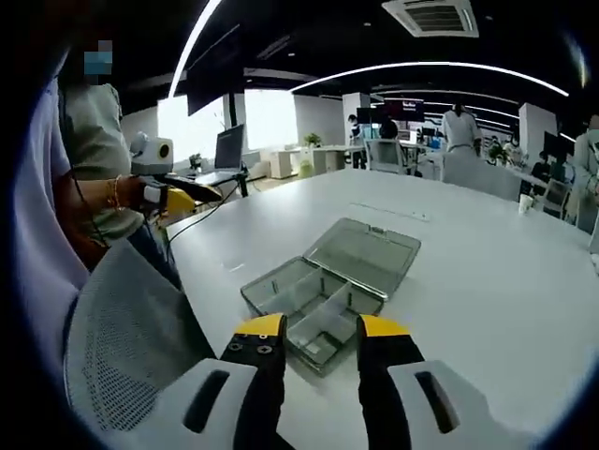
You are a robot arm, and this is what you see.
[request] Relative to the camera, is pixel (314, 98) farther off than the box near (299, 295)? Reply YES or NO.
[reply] YES.
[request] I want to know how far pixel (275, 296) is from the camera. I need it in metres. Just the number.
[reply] 0.233
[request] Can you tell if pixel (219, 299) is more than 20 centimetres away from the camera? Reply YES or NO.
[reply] YES.
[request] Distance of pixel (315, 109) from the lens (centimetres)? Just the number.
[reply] 518.0
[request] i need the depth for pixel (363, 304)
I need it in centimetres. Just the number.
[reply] 24.8
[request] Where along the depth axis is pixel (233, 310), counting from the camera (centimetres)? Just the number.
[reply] 27.5
